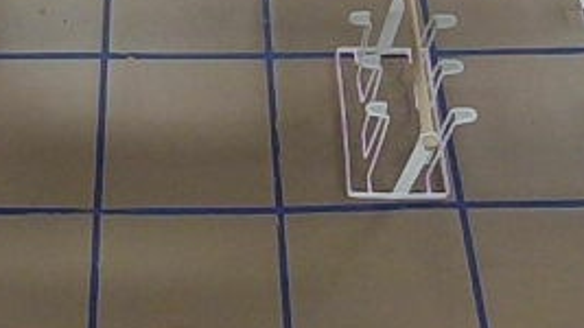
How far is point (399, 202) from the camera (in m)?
1.062
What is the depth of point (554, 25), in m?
1.198
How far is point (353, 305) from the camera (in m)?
0.999
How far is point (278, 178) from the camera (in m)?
1.084
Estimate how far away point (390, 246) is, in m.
1.035
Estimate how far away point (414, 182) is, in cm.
106.5
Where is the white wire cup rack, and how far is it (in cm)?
(396, 132), 111.5 cm
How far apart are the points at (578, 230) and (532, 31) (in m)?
0.308
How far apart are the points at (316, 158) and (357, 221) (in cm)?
10.2
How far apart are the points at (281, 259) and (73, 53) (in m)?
0.422
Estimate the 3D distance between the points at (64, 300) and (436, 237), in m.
0.481
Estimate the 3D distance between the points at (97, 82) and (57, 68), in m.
0.064
